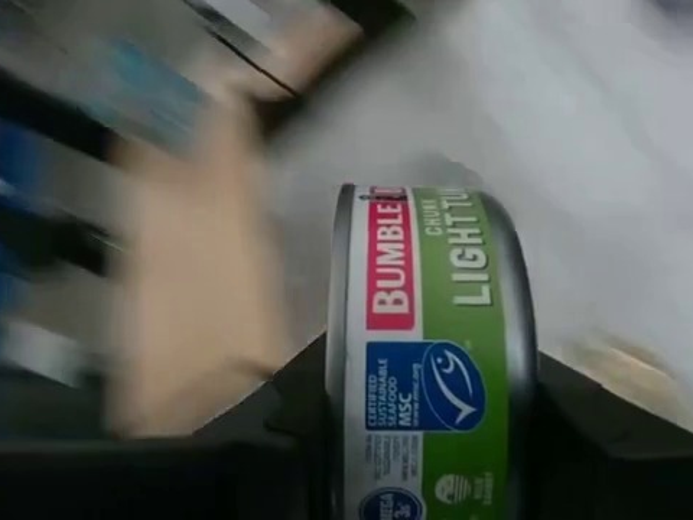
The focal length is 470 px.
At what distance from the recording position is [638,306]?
324 millimetres

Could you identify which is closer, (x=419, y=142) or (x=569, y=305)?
(x=569, y=305)

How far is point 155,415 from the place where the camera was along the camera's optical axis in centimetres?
40.2

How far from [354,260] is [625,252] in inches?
13.16

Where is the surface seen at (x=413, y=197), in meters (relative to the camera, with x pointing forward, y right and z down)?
(0.095, 0.014, -0.013)

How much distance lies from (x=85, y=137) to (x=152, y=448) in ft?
2.138

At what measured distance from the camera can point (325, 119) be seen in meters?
0.632

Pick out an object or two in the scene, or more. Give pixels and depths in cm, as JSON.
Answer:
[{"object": "green-labelled tin", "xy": [436, 332], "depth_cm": 7.4}]

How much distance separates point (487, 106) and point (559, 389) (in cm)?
44.7

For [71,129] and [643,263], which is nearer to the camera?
[643,263]

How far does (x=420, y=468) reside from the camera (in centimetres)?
7.0

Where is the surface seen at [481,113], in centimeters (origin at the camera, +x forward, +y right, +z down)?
(46.8, 13.8, -14.9)

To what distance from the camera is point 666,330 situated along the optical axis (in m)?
0.308

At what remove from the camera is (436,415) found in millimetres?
70

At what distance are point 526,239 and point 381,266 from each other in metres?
0.350

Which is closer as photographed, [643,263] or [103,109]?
[643,263]

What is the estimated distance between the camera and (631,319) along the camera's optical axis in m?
0.324

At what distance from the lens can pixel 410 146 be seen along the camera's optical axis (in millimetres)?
517
